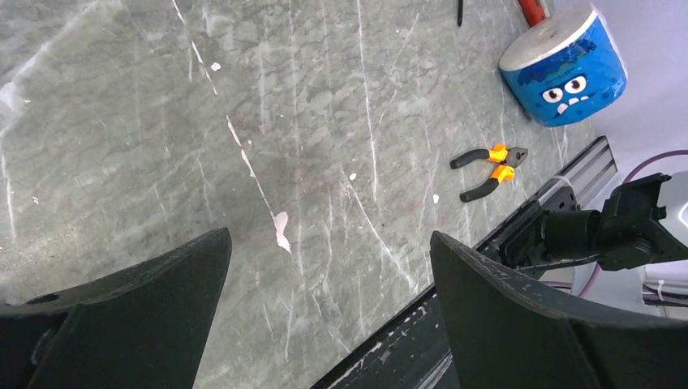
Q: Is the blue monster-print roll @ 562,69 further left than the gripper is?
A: nope
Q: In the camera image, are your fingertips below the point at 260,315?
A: nope
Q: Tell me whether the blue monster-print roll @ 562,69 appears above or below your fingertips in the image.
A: above
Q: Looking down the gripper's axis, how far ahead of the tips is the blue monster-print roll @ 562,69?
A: 285 mm
